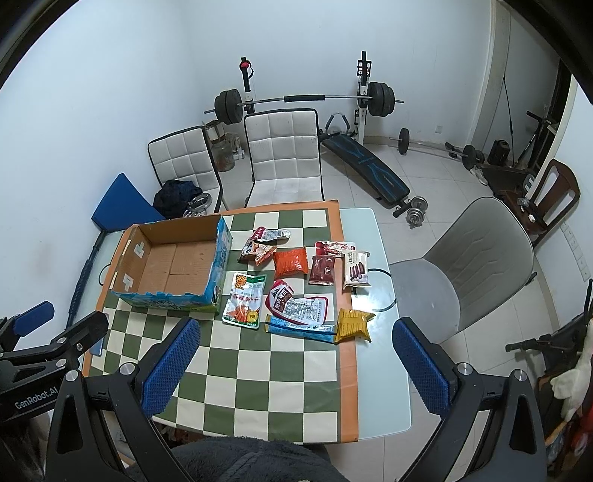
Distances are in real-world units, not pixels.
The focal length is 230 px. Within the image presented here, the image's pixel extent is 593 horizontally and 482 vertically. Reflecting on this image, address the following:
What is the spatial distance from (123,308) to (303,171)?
44.71 inches

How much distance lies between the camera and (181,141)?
1.145 meters

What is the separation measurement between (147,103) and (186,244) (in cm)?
109.7

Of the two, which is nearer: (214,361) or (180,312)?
(214,361)

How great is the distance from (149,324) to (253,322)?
0.344 meters

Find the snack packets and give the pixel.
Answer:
[291, 263]

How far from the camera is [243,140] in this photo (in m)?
2.345

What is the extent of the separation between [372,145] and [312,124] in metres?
1.480

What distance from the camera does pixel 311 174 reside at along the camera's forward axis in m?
1.318

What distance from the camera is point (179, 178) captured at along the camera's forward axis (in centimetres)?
130.1

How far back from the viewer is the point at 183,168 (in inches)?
49.75

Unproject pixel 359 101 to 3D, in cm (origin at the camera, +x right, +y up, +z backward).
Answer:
(54.7, 121.9, -169.3)

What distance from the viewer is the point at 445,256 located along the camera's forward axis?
83.5 centimetres

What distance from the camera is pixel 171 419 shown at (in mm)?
400

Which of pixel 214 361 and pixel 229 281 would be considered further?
pixel 229 281

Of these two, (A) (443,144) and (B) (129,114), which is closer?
(B) (129,114)

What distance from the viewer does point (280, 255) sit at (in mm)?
649

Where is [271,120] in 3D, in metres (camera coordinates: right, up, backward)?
(-0.133, 0.642, -1.103)

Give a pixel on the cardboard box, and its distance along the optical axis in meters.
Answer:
(173, 260), 0.693 meters
